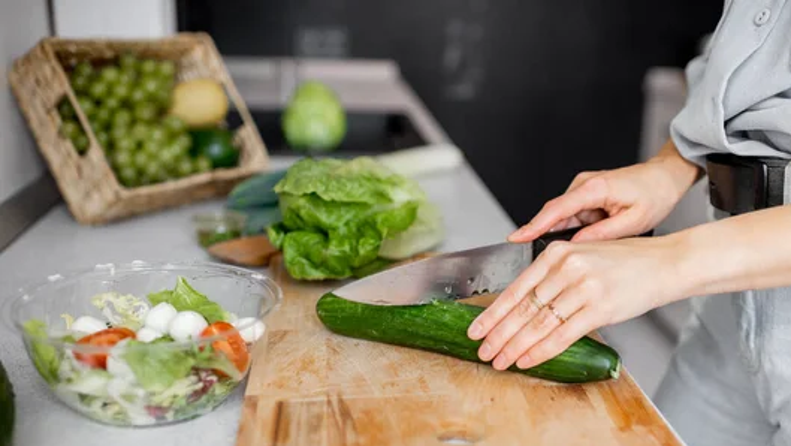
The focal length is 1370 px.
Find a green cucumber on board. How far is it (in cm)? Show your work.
Location: (455, 338)
Edges: (317, 306), (619, 368)
Span in the image = √((619 - 317)² + (368 - 306)²) = 308 px
True span ≈ 29.2 cm
Distance = focal length · true span / span in the image = 1370 · 29.2 / 308 = 129.9 cm
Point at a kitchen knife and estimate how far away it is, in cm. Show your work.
Location: (450, 273)
Edges: (334, 294), (648, 234)
Span in the image = √((648 - 334)² + (294 - 234)²) = 320 px
True span ≈ 31.5 cm
Distance = focal length · true span / span in the image = 1370 · 31.5 / 320 = 134.9 cm
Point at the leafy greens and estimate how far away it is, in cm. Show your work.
Location: (347, 217)
Edges: (268, 228), (437, 210)
Span in the image = √((437 - 268)² + (228 - 210)²) = 170 px
True span ≈ 18.8 cm
Distance = focal length · true span / span in the image = 1370 · 18.8 / 170 = 151.5 cm
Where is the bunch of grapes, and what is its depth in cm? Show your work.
Location: (132, 120)
Edges: (79, 63), (183, 175)
Span in the image = √((183 - 79)² + (175 - 63)²) = 153 px
True span ≈ 19.0 cm
Distance = focal length · true span / span in the image = 1370 · 19.0 / 153 = 170.1 cm
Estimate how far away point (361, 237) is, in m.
1.508
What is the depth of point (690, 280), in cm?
120.2
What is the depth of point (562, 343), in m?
1.213
